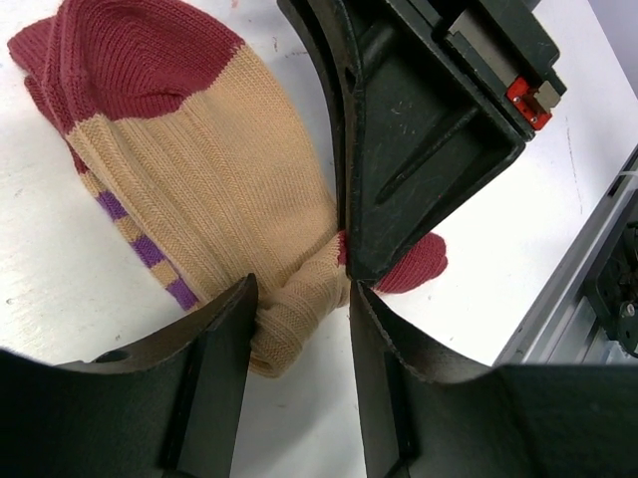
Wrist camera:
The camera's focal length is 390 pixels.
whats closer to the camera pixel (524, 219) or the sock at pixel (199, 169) sock at pixel (199, 169)
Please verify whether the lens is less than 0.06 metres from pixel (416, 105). no
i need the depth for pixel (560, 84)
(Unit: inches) 5.0
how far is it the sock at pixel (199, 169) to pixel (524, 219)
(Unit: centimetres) 24.8
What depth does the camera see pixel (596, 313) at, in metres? 0.312
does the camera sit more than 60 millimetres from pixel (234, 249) yes
